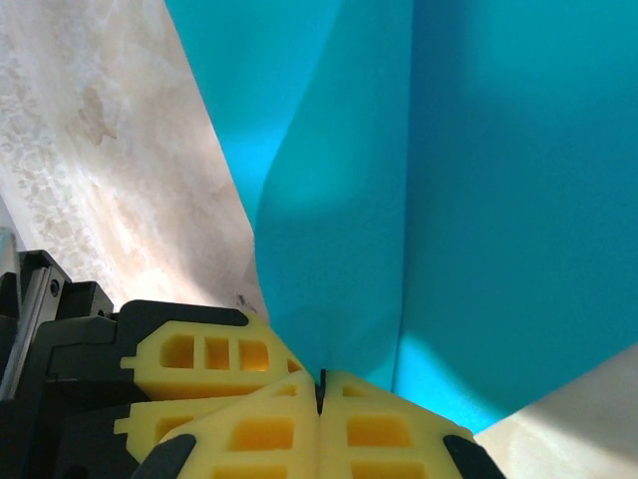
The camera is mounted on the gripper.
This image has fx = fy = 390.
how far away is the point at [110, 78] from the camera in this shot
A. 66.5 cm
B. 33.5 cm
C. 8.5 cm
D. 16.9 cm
D.
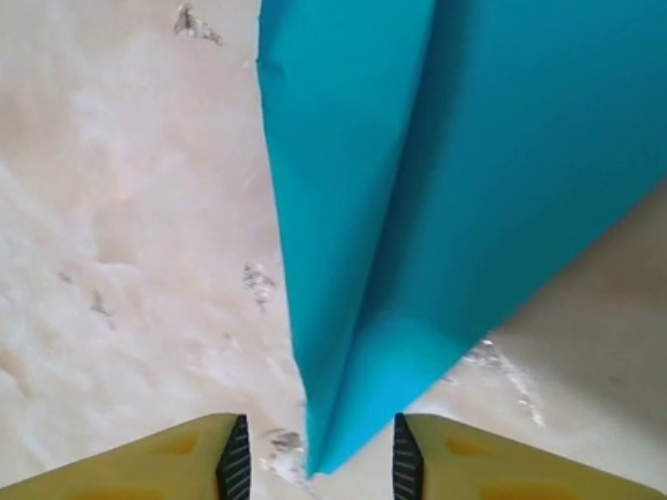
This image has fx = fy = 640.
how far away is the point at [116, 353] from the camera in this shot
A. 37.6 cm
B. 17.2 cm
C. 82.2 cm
B.
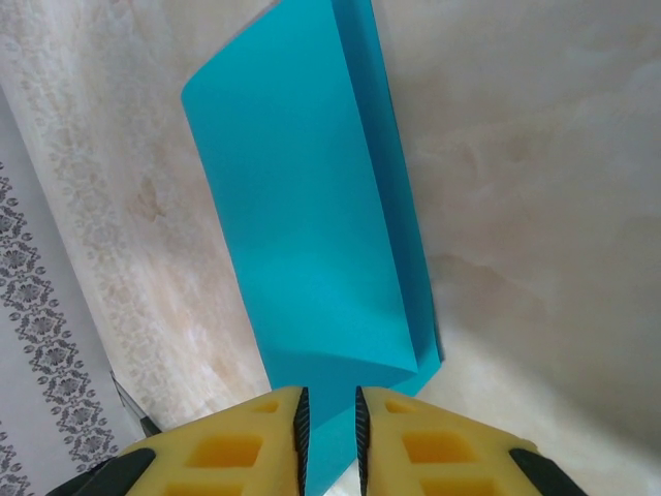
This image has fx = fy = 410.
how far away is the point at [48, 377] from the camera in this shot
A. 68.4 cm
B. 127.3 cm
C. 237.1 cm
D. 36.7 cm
A.
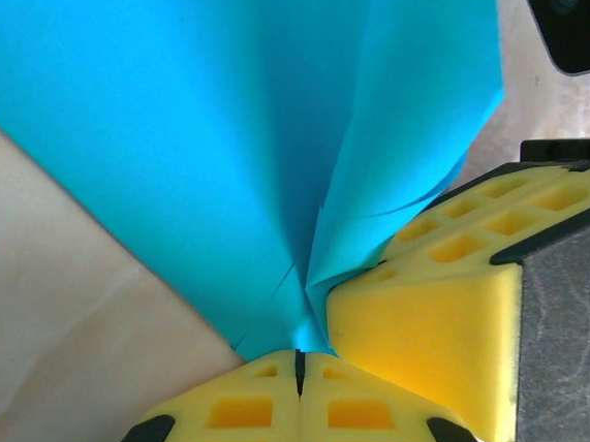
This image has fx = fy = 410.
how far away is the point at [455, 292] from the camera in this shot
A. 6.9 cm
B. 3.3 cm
A.
